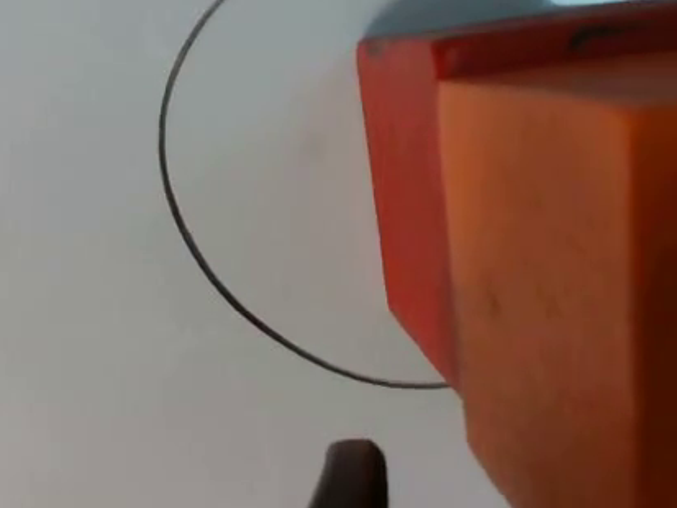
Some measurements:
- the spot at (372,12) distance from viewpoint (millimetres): 169
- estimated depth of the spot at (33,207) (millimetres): 169
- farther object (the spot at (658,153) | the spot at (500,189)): spot at (500,189)
